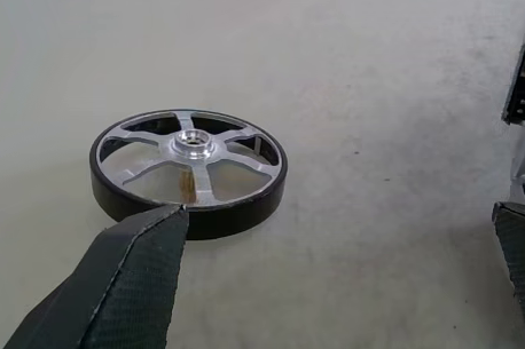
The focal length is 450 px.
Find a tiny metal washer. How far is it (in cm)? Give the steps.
Position in the image: (189, 141)
Endpoints: (91, 153), (282, 191)
Apparent size = √((282 - 91)² + (191 - 153)²) = 195 px
Actual size ≈ 7.6 cm
Depth = focal length · actual size / apparent size = 450 · 7.6 / 195 = 17.5 cm
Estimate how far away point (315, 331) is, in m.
0.155
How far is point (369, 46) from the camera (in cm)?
29.2
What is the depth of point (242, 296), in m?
0.166
